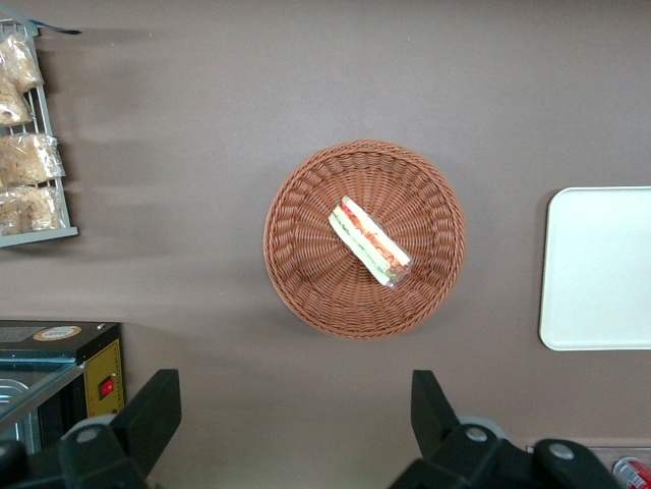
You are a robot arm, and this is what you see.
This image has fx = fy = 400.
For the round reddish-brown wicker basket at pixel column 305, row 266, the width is 0.292 metres.
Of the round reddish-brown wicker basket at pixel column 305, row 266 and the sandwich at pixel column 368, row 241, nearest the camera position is the sandwich.
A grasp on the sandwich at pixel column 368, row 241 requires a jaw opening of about 0.052 metres.
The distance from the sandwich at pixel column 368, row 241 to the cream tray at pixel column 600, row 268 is 0.392 metres.
